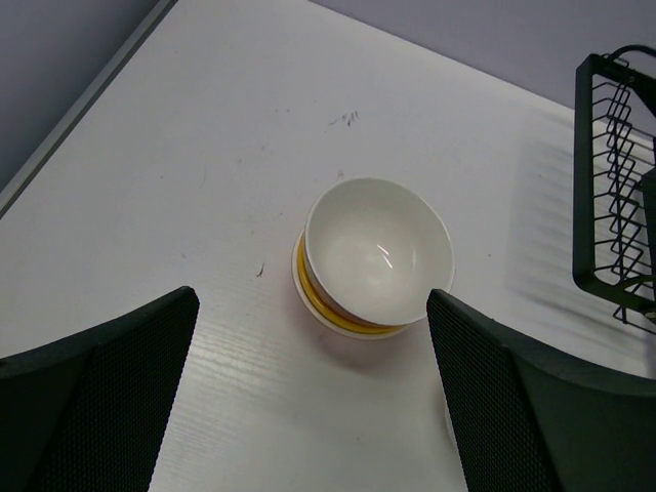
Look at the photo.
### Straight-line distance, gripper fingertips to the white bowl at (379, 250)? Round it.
It measures 19 centimeters.

